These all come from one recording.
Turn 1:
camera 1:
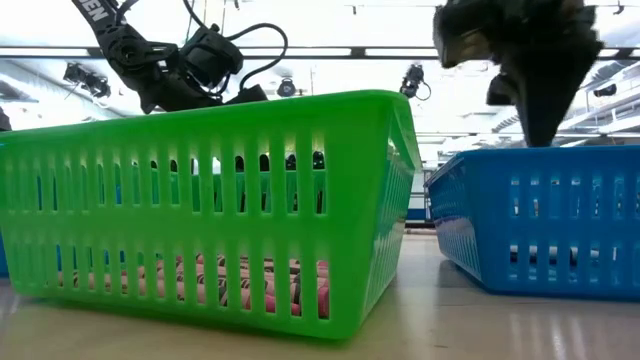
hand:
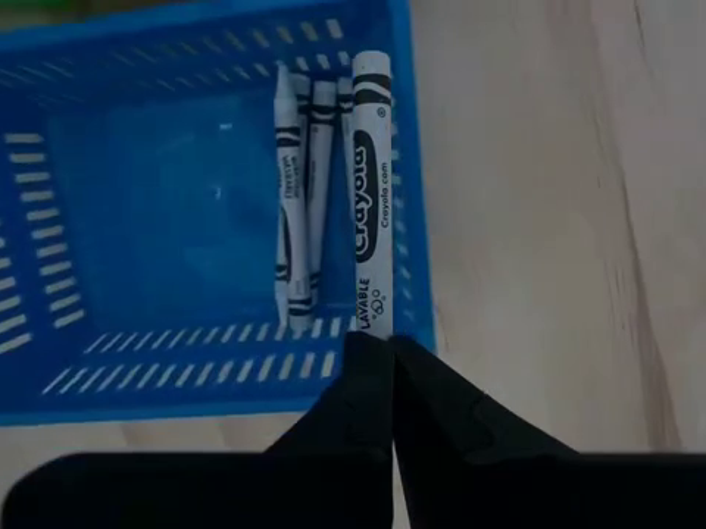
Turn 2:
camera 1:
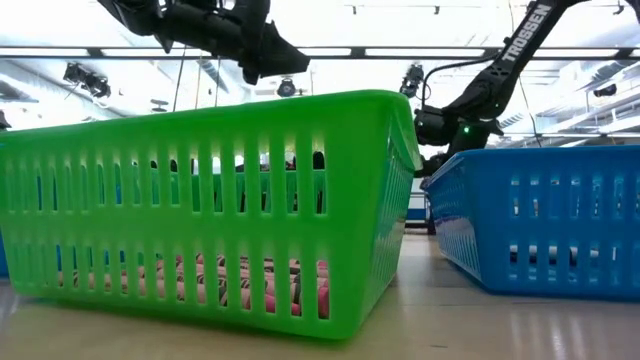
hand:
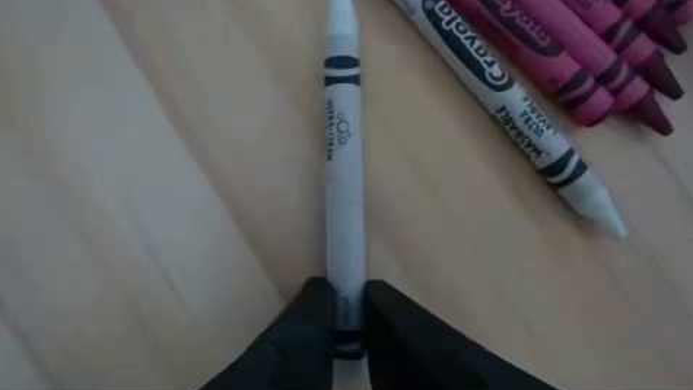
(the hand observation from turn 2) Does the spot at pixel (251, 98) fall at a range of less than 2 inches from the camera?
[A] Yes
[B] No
[B]
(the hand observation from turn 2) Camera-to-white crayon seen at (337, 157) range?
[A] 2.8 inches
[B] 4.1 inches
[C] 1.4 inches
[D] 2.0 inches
[B]
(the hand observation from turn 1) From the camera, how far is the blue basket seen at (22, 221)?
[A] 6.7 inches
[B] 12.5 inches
[A]
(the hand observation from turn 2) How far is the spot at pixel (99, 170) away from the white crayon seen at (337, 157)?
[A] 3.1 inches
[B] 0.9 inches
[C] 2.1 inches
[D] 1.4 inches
[C]
